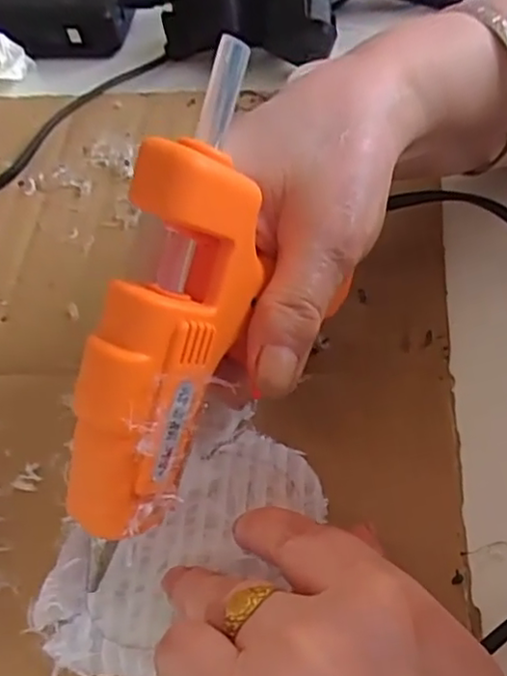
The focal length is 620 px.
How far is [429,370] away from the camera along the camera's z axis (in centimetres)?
25.5

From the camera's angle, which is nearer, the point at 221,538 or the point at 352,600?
the point at 352,600

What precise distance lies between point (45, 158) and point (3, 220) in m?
0.04

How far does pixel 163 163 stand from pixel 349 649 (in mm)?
123

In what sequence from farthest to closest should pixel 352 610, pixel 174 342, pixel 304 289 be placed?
pixel 304 289, pixel 174 342, pixel 352 610

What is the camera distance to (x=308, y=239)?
20.2 cm

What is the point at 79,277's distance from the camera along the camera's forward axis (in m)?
0.32

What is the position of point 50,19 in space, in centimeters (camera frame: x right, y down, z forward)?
(-11.0, -17.3, 43.7)

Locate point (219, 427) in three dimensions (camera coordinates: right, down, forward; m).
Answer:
(-0.012, 0.037, 0.248)

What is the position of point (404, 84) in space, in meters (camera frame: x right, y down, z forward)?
(0.053, -0.083, 0.231)

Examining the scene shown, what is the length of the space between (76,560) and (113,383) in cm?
7.8

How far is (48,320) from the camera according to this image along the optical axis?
0.31 meters

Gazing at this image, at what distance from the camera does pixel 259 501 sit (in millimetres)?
225

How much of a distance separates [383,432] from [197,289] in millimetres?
94

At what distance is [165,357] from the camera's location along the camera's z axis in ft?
0.59

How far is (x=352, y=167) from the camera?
210mm

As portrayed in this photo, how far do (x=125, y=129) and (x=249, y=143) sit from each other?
0.19 meters

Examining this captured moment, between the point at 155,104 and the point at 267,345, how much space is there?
240mm

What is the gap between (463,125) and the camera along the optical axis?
26.2 centimetres

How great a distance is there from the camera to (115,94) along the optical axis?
406 mm

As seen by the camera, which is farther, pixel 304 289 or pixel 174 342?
pixel 304 289

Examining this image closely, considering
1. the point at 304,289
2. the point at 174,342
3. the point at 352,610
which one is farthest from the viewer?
the point at 304,289
